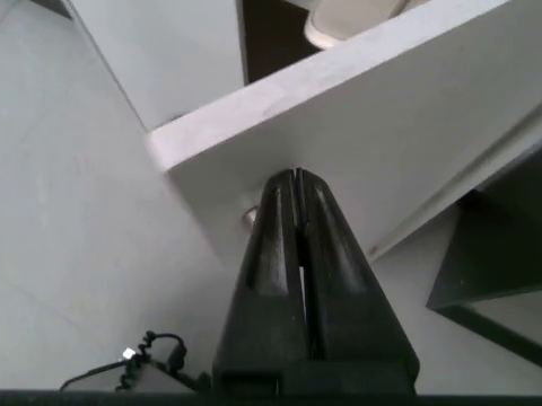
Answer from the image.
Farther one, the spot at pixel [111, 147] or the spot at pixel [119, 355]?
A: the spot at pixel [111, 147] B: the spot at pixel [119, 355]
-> A
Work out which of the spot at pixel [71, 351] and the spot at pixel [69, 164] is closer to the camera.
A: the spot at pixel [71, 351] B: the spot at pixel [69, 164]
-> A
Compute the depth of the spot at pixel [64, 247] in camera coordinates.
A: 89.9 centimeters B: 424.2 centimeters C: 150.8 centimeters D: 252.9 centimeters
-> A
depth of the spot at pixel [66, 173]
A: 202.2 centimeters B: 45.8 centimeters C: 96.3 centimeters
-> C
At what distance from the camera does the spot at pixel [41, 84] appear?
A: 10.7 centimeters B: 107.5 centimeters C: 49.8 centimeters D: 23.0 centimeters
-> B
